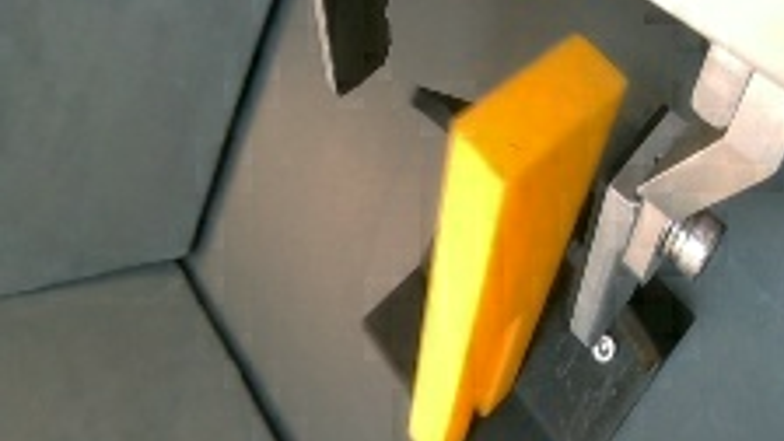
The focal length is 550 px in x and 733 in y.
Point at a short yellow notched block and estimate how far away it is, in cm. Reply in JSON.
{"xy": [519, 166], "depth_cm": 13.6}
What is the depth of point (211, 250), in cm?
41.4
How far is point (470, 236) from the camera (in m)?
0.15
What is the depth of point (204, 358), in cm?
40.1
